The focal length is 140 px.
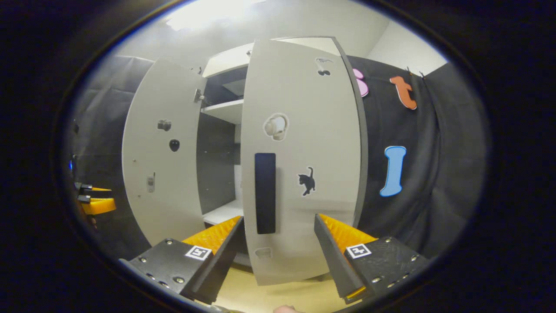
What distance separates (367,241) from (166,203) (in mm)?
449

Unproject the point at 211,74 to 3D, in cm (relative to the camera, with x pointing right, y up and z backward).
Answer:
(-26.4, 37.9, -40.5)

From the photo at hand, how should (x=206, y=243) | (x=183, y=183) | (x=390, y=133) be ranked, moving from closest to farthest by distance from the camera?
(x=206, y=243)
(x=183, y=183)
(x=390, y=133)

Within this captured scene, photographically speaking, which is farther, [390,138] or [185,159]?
[390,138]

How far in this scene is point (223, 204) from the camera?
598mm

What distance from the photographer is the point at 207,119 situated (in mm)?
475

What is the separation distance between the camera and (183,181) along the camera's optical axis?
368 millimetres

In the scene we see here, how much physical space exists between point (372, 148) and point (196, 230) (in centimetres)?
89.5

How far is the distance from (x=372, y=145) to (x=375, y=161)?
0.099 metres

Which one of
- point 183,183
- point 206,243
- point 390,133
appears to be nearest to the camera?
point 206,243

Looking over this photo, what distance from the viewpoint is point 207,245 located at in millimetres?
79

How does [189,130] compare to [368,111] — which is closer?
[189,130]

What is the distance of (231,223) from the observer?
0.126 meters

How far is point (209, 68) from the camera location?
1.329 feet

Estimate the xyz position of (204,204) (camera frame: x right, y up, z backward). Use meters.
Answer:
(-0.292, -0.198, -0.469)

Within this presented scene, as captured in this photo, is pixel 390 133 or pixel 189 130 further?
pixel 390 133

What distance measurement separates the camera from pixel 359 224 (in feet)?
2.132

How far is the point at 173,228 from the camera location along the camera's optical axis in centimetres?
28.5

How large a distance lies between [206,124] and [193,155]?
153mm

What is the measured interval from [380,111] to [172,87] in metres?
0.911

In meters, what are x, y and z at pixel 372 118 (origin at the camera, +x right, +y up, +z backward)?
(0.491, 0.245, -0.577)

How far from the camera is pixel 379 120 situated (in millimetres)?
568

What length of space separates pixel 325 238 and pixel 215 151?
1.812ft
